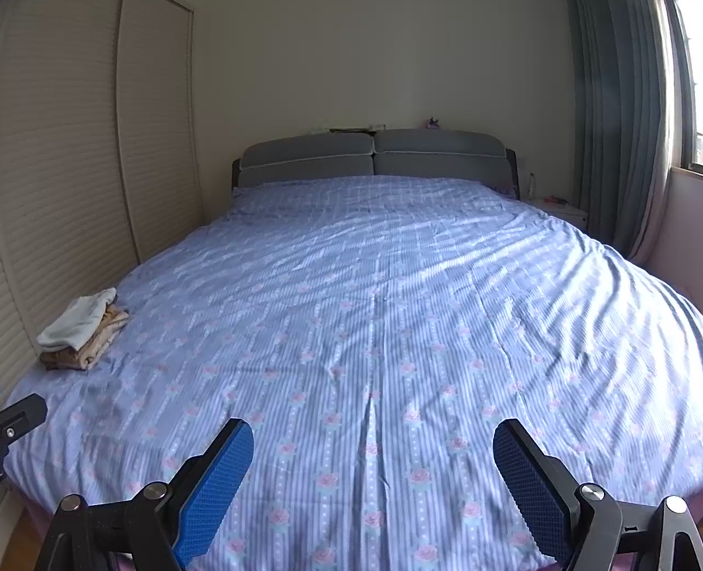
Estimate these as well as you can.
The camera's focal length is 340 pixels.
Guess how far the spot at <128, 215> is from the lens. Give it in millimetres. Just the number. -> 1621
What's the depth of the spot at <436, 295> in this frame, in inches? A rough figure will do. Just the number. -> 25
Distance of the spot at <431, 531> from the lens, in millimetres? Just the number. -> 260
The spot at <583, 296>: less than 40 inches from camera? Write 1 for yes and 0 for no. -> 1
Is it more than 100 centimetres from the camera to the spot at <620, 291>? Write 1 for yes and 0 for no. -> 0
